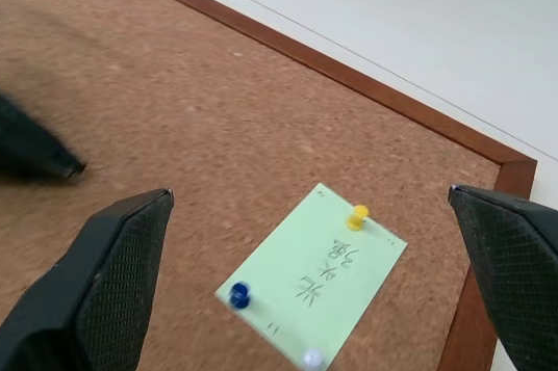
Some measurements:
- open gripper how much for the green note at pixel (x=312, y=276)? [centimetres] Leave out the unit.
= 5.0
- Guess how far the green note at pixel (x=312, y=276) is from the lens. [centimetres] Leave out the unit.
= 17.2
